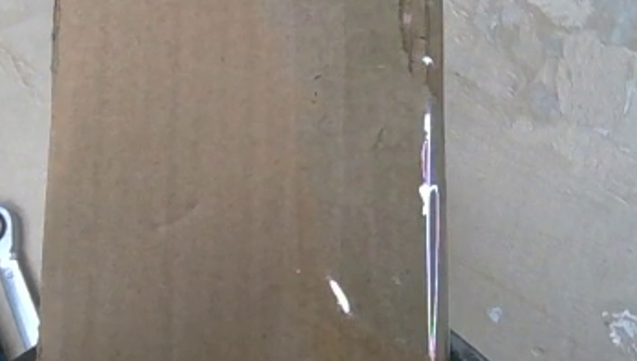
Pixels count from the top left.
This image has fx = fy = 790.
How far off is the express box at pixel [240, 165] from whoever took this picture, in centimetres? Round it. 12 cm from the camera.
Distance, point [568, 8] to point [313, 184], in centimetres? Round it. Roughly 22 cm in a straight line.
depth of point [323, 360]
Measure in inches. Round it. Depth: 4 in.
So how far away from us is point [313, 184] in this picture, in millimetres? Around 115 mm.
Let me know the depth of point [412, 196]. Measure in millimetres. Somewhere near 114 mm.
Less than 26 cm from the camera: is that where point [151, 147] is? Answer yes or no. yes
